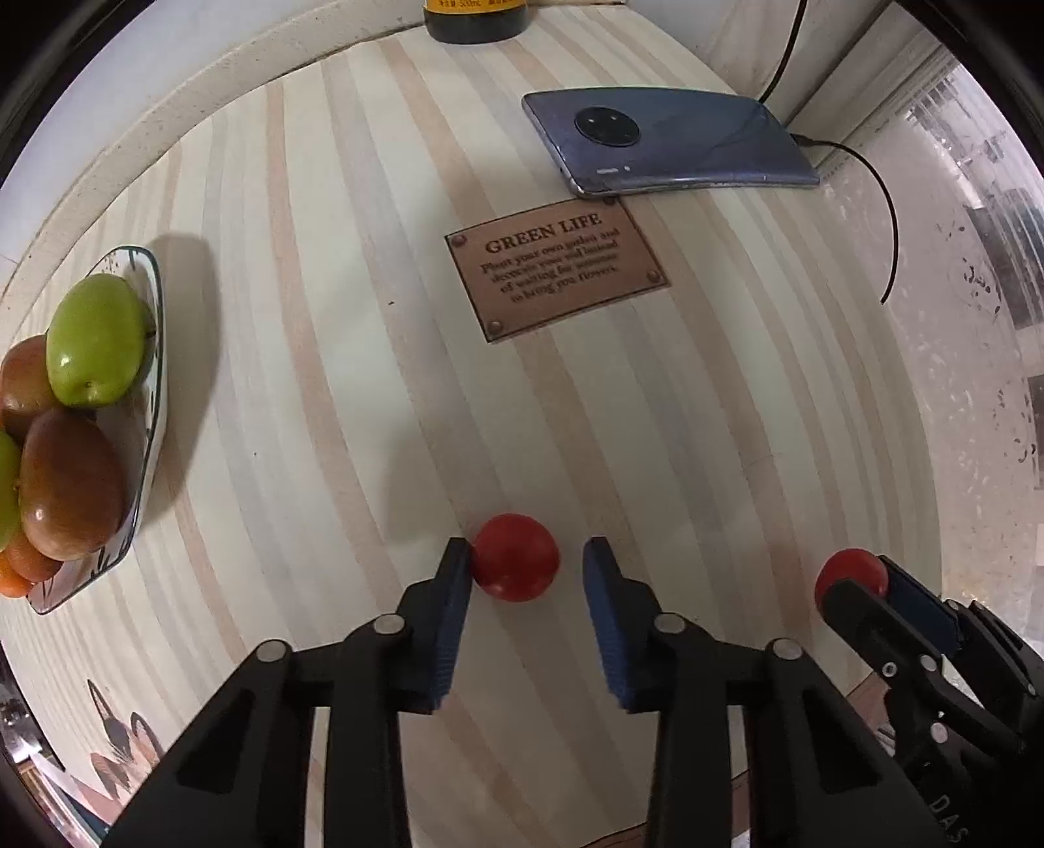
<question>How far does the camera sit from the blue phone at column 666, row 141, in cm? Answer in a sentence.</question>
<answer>Seen from the camera, the blue phone at column 666, row 141 lies at a depth of 13.6 centimetres.</answer>
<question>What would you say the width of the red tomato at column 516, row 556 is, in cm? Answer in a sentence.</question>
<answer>The red tomato at column 516, row 556 has a width of 2.6 centimetres.</answer>
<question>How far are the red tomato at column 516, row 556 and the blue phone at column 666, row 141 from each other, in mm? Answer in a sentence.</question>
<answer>Going straight from the red tomato at column 516, row 556 to the blue phone at column 666, row 141 covers 184 millimetres.</answer>
